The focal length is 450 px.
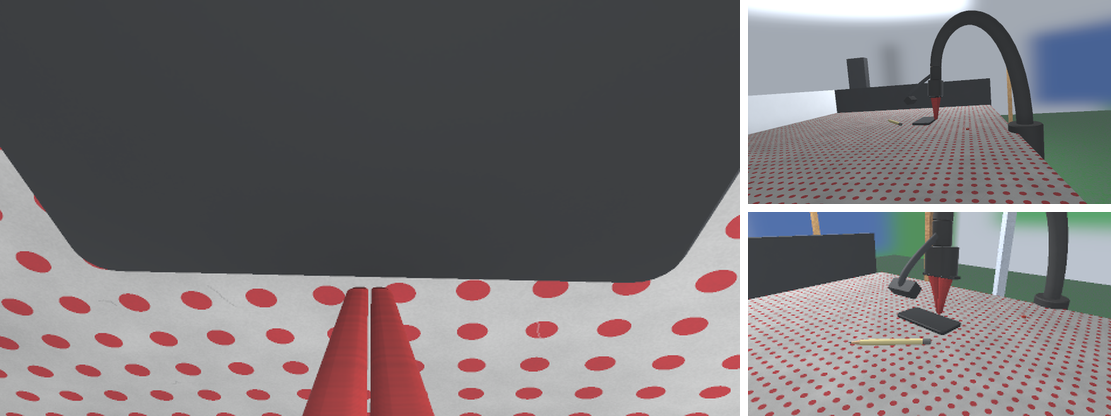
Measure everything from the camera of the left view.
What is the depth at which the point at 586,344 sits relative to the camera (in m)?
0.14

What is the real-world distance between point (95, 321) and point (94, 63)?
10.2cm

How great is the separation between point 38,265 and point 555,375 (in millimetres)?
162

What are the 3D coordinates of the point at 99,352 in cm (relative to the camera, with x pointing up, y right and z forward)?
(-5.1, -9.5, 15.8)

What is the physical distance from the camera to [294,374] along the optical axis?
15.9 centimetres

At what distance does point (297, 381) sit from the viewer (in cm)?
16.3

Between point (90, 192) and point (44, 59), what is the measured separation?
2.9cm

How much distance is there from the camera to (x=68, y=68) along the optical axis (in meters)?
0.07

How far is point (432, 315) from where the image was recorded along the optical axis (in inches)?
5.11

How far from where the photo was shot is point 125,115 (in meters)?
0.08

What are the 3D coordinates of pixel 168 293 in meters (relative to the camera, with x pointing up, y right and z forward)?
(-0.025, -0.059, 0.131)

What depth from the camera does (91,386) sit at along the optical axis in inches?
6.92

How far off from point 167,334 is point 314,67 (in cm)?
11.3

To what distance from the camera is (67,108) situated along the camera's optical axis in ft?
0.26

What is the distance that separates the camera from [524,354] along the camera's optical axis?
5.56 inches

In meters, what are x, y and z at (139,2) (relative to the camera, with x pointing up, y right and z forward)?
(0.031, -0.035, 0.067)

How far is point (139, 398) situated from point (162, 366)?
0.03m

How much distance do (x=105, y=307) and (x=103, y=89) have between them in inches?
3.40
